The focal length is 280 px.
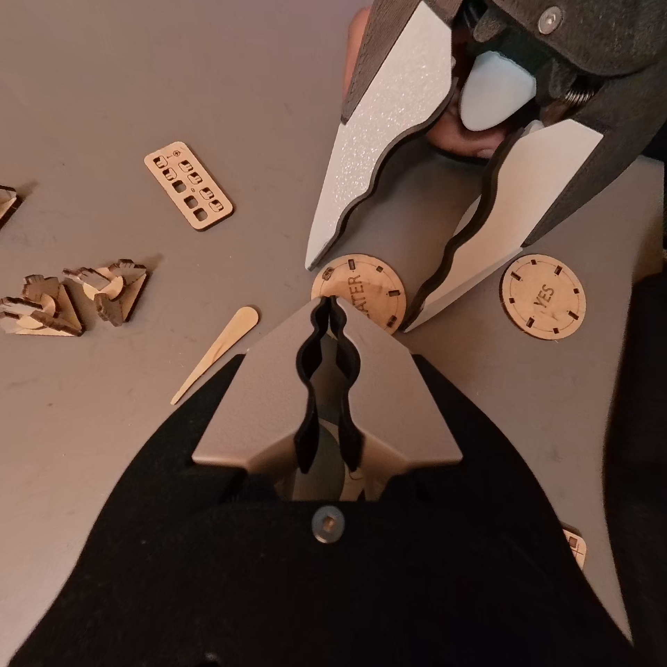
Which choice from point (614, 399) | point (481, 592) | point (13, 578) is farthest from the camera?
point (614, 399)

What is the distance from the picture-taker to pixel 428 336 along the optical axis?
0.156 metres

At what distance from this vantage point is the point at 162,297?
0.477ft

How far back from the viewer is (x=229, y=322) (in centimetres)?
14.6

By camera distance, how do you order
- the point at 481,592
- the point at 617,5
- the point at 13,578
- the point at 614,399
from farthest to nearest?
the point at 614,399 → the point at 13,578 → the point at 617,5 → the point at 481,592

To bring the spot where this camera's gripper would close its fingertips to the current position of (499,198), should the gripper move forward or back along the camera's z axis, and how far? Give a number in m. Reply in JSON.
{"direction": "back", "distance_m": 0.044}

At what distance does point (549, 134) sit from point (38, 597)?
0.267m

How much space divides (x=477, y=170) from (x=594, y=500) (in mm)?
202

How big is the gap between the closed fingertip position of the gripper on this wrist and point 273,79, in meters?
0.154

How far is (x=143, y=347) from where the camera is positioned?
14.0cm

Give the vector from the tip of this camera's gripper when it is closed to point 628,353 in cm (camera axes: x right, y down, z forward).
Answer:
(17.2, 2.6, 1.1)

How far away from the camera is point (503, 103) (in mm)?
114

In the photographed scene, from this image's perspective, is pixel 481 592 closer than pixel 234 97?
Yes

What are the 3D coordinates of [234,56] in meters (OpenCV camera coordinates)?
(-0.063, -0.177, 0.178)

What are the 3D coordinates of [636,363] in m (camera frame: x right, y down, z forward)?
(0.169, 0.017, 0.156)

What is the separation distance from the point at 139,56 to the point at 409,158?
0.580ft

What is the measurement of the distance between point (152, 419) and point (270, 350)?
8.2 cm

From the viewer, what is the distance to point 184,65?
17.3 cm

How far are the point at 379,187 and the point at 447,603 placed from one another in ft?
0.603

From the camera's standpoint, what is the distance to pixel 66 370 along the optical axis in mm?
134

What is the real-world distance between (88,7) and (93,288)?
0.624ft

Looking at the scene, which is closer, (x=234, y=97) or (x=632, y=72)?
(x=632, y=72)

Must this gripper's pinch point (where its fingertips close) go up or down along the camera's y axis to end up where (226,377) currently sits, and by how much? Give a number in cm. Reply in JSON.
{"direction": "down", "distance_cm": 2.8}

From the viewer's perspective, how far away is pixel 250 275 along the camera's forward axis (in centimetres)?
15.3

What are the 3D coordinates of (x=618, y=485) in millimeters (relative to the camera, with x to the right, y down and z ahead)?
(146, 78, 143)

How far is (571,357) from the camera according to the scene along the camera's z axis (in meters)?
0.163
